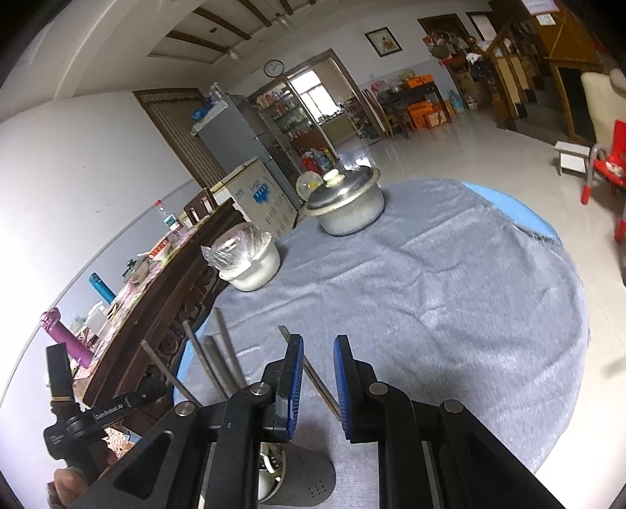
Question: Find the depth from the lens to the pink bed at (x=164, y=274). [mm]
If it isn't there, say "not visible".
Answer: not visible

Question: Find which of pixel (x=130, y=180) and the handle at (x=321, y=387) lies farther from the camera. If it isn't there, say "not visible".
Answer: pixel (x=130, y=180)

